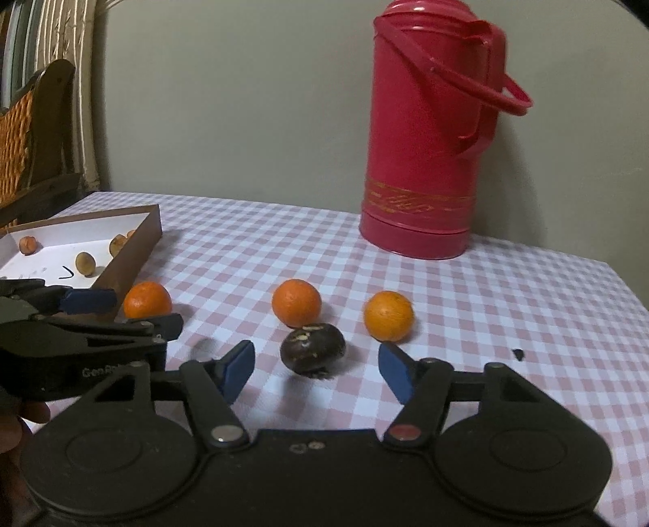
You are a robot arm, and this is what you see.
distance the dark fruit at (312,351) and the surface at (355,285)
Measure in meters. Round it. Just the number.
0.13
please estimate depth for the dark fruit at (312,351)
Measure in meters. Round it. Just the number.
0.17
Let me know the depth of the surface at (417,307). Measure in meters. Round it. Just the number.
0.26
